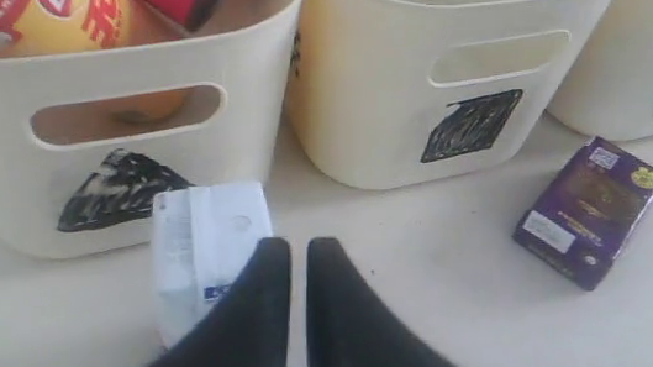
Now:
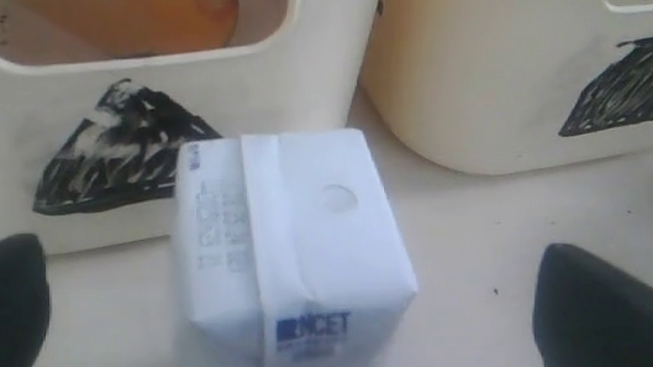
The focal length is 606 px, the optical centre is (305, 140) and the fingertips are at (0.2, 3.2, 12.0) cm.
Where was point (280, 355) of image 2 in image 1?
[205, 306]
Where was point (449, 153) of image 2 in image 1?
[348, 176]
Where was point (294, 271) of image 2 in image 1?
[214, 263]
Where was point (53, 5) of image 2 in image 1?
[77, 111]
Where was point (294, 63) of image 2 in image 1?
[227, 132]
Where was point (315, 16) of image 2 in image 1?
[238, 105]
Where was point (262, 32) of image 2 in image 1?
[205, 116]
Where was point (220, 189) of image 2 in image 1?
[176, 220]
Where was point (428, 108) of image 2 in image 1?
[331, 144]
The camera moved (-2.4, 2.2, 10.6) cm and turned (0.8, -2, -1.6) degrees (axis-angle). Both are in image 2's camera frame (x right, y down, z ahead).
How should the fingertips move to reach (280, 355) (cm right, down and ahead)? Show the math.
In image 1: (205, 306)
Lens distortion: small
Corrected for the turn = (205, 306) rotated by (-0.8, 2, 1.6) degrees = (222, 312)
Disparity in x = 222 - 280 = -58 px
Pixels from centre = 222 - 305 = -83 px
Depth = (focal length · move right - pixels from centre · move ahead) / disparity = (606 · (-2.4) - (-83) · 10.6) / (-58) = (-1454.4 - (-879.8)) / (-58) = -574.6 / (-58) = 9.9 cm
Right of the camera = (x - centre x) · depth / focal length = (280 - 305) · 9.9 / 606 = -0.4 cm
Down from the camera = (y - centre y) · depth / focal length = (355 - 140) · 9.9 / 606 = 3.5 cm
From the fingertips = (right, down, depth) - fingertips = (-0.4, 3.5, 9.9) - (0.2, 3.2, 12.0) = (-0.6, 0.3, -2.1) cm
Between the fingers? yes
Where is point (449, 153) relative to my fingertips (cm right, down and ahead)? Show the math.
In image 1: (348, 176)
Lens distortion: small
Corrected for the turn = (348, 176) rotated by (-0.8, 2, 1.6) degrees = (368, 186)
Disparity in x = 368 - 449 = -81 px
Pixels from centre = 368 - 305 = 63 px
Depth = (focal length · move right - pixels from centre · move ahead) / disparity = (606 · (-2.4) - 63 · 10.6) / (-81) = (-1454.4 - 667.8) / (-81) = -2122.2 / (-81) = 26.2 cm
Right of the camera = (x - centre x) · depth / focal length = (449 - 305) · 26.2 / 606 = 6.2 cm
Down from the camera = (y - centre y) · depth / focal length = (153 - 140) · 26.2 / 606 = 0.6 cm
From the fingertips = (right, down, depth) - fingertips = (6.2, 0.6, 26.2) - (0.2, 3.2, 12.0) = (6.0, -2.6, 14.2) cm
Between the fingers? no
